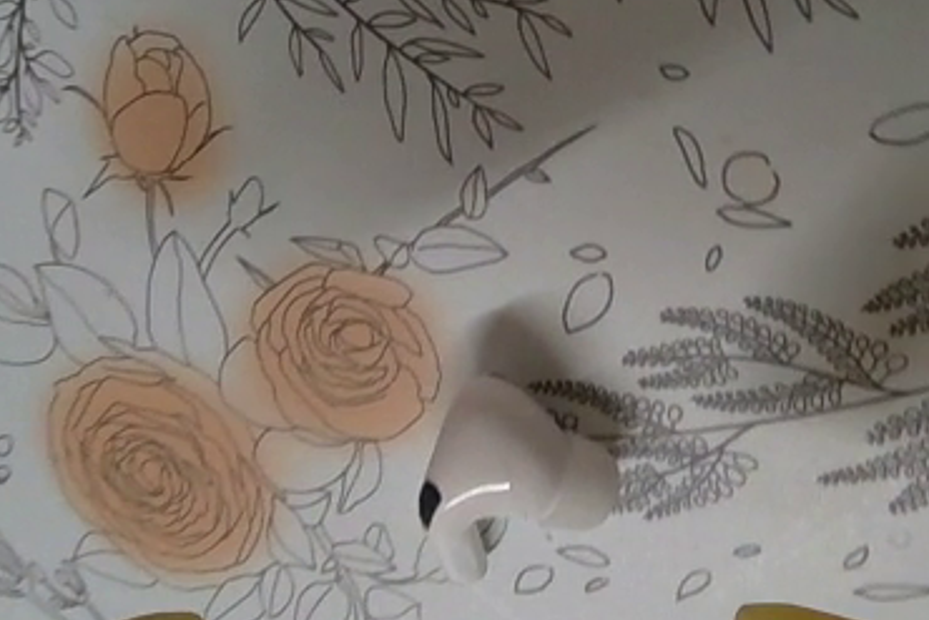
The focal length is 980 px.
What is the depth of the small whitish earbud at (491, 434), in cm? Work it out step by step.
Physical size ≈ 1.8 cm
Endpoints: (467, 383), (532, 521)
Size in the image = √((532 − 467)² + (521 − 383)²) = 153 px
Depth = focal length × physical size ÷ size in the image = 980 × 1.8 ÷ 153 = 11.5 cm
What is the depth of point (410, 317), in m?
0.124
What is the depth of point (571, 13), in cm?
10.4
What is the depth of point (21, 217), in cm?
13.9
